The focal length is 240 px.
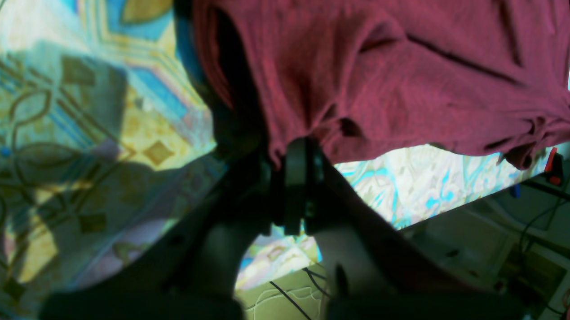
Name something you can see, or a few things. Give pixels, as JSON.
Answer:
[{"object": "t-shirt", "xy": [378, 74]}]

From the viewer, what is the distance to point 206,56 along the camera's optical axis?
0.082 metres

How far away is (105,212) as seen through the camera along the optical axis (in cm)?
8.6

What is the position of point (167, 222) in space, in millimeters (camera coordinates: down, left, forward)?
(25, 47, 98)

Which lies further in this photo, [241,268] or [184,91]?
[241,268]

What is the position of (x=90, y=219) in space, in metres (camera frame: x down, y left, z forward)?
(0.021, 0.067, 0.084)

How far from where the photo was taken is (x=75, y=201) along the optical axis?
0.080m

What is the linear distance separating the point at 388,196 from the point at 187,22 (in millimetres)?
174

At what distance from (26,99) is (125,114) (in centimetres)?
2.3

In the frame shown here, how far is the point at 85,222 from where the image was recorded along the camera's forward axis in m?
0.084

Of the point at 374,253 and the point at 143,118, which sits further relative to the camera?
the point at 143,118

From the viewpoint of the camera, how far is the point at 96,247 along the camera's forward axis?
0.088 m

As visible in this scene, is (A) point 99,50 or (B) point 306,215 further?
(B) point 306,215

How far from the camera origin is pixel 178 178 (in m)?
0.095

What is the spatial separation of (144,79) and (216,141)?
0.032 metres

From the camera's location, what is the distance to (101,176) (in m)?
0.081

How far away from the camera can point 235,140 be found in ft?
0.327

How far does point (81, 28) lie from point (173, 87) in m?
0.027
